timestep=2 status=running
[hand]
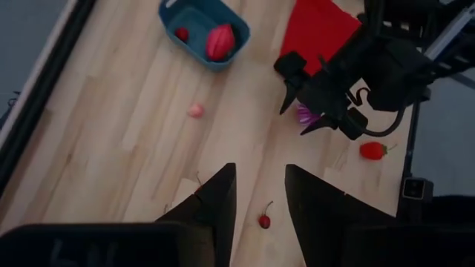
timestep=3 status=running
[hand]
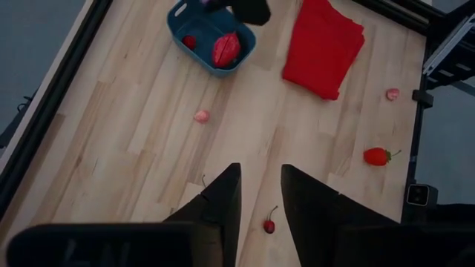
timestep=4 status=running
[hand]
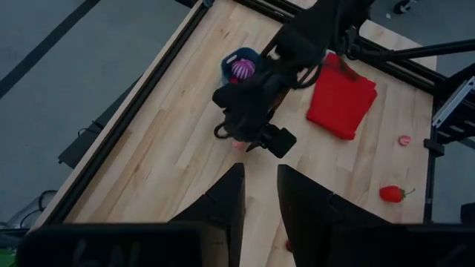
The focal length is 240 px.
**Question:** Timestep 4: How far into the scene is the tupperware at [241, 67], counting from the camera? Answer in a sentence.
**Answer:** The camera is 0.589m from the tupperware at [241, 67].

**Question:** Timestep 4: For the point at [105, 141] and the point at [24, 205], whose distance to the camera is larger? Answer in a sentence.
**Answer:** My answer is the point at [24, 205].

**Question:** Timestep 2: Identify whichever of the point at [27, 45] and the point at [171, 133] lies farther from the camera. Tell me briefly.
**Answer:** the point at [27, 45]

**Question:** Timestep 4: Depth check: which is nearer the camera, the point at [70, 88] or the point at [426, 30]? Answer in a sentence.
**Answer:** It's the point at [70, 88].

